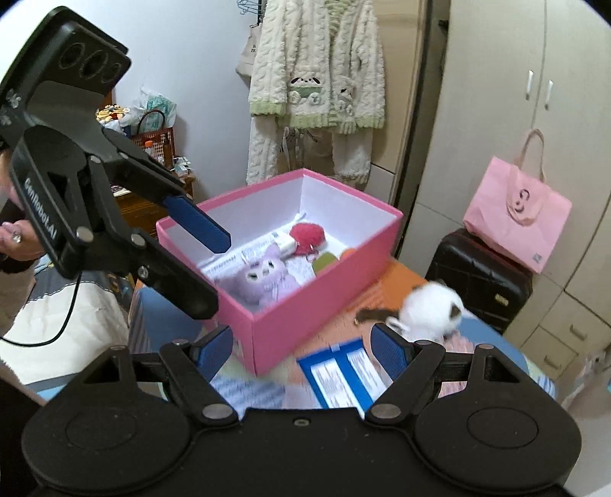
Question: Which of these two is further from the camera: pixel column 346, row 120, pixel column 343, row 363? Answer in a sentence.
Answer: Between pixel column 346, row 120 and pixel column 343, row 363, the object deeper in the scene is pixel column 346, row 120.

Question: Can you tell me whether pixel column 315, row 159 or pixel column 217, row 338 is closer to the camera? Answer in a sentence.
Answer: Of pixel column 315, row 159 and pixel column 217, row 338, the one in front from the camera's view is pixel column 217, row 338.

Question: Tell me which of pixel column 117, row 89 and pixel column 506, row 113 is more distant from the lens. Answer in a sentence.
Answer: Between pixel column 117, row 89 and pixel column 506, row 113, the one lying at greater depth is pixel column 117, row 89.

